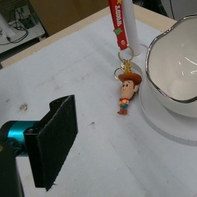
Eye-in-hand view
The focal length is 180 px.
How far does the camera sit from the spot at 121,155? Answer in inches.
9.5 in
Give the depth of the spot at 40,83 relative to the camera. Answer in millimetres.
402 mm
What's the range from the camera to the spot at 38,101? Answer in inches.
14.4 in
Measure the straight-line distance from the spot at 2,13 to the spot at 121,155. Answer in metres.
2.458 m
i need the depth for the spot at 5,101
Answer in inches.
15.7 in
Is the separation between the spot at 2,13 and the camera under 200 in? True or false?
true
